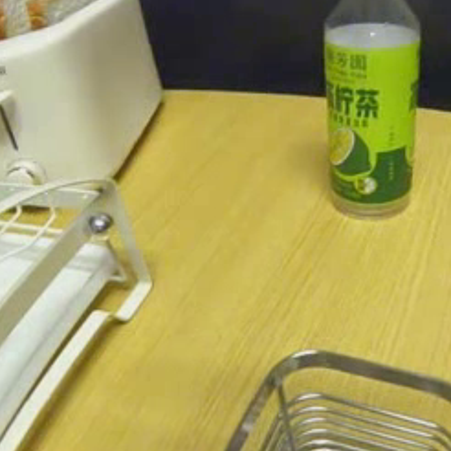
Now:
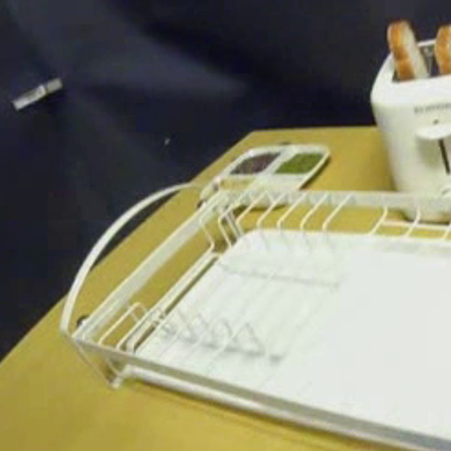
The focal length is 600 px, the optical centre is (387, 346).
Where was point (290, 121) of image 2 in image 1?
out of view
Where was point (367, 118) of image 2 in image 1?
hidden
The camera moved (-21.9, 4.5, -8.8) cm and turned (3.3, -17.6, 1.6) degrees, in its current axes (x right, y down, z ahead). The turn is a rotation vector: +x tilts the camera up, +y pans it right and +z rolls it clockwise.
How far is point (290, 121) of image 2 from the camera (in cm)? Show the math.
In image 1: out of view, so can't triangulate
Depth by eye: about 90.4 cm
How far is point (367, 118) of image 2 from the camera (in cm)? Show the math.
In image 1: hidden, so can't triangulate
Depth by eye: about 85.5 cm
